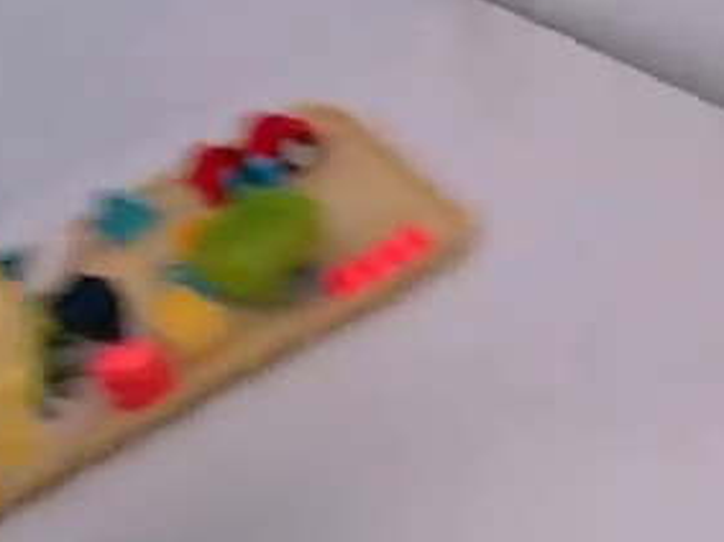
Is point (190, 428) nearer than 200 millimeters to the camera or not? nope
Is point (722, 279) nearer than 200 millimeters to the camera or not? nope
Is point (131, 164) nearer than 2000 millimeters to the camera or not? yep
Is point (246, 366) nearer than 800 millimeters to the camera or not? yep
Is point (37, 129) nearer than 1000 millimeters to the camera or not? yep
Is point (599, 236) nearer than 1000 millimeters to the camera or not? yep
